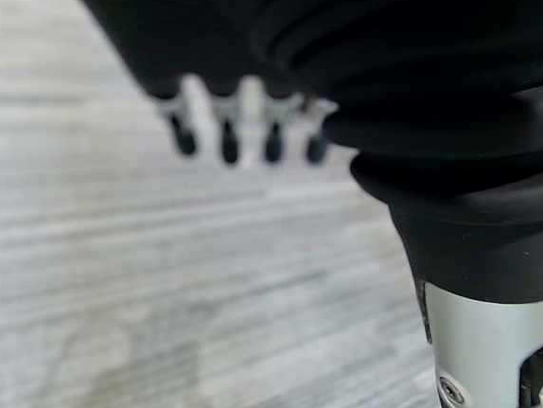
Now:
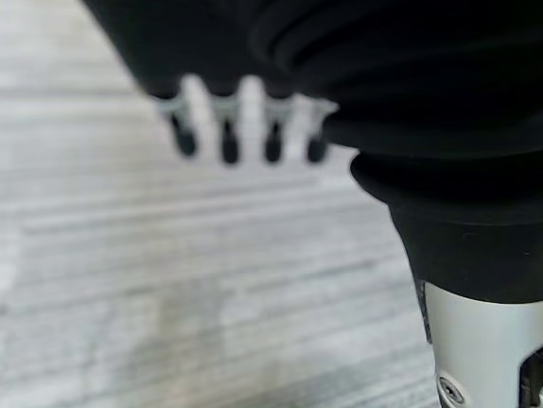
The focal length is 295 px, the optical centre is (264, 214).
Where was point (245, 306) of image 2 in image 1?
[187, 327]
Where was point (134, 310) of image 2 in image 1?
[52, 341]
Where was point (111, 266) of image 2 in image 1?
[25, 289]
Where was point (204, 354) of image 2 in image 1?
[137, 386]
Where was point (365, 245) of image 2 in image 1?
[316, 256]
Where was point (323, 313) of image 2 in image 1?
[273, 330]
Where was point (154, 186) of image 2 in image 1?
[85, 199]
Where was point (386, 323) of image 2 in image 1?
[339, 335]
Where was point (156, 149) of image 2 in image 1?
[90, 158]
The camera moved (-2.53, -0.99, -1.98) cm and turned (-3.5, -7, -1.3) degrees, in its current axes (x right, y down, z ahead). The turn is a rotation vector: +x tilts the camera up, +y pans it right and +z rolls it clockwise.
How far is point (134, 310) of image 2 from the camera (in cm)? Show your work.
Same point in image 1: (52, 341)
Lens distortion: small
With the camera's turn undone = (52, 341) rotated by (3.5, 7, 1.3) degrees = (104, 308)
Shift in x = 104 - 134 = -30 px
Pixels from centre = 104 - 264 = -160 px
Depth = (focal length × move right - pixels from centre × move ahead) / shift = (295 × (-2.53) - (-160) × (-1.98)) / (-30) = (-746.35 - 316.8) / (-30) = -1063.15 / (-30) = 35.4 cm
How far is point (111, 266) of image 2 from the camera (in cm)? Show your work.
Same point in image 1: (25, 289)
Lens distortion: small
With the camera's turn undone = (25, 289) rotated by (3.5, 7, 1.3) degrees = (81, 260)
Shift in x = 81 - 111 = -30 px
Pixels from centre = 81 - 264 = -183 px
Depth = (focal length × move right - pixels from centre × move ahead) / shift = (295 × (-2.53) - (-183) × (-1.98)) / (-30) = (-746.35 - 362.34) / (-30) = -1108.69 / (-30) = 37.0 cm
